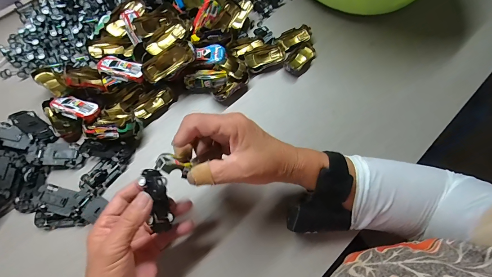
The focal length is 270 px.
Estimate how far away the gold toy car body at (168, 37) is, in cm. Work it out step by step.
Edges: (146, 51), (185, 26)
Physical size: about 6.5 cm
Apparent size = sqrt((185 - 146)^2 + (51 - 26)^2) = 46 px
Depth = focal length * physical size / apparent size = 270 * 6.5 / 46 = 38.2 cm
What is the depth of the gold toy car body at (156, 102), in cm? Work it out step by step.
Edges: (133, 113), (174, 95)
Physical size: about 6.5 cm
Apparent size = sqrt((174 - 133)^2 + (113 - 95)^2) = 45 px
Depth = focal length * physical size / apparent size = 270 * 6.5 / 45 = 39.0 cm
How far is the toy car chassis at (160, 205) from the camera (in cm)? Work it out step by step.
Edges: (149, 168), (163, 232)
Physical size: about 6.7 cm
Apparent size = sqrt((163 - 149)^2 + (232 - 168)^2) = 66 px
Depth = focal length * physical size / apparent size = 270 * 6.7 / 66 = 27.4 cm
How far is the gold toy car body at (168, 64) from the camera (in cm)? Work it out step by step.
Edges: (144, 78), (194, 48)
Physical size: about 7.8 cm
Apparent size = sqrt((194 - 144)^2 + (78 - 48)^2) = 58 px
Depth = focal length * physical size / apparent size = 270 * 7.8 / 58 = 36.3 cm
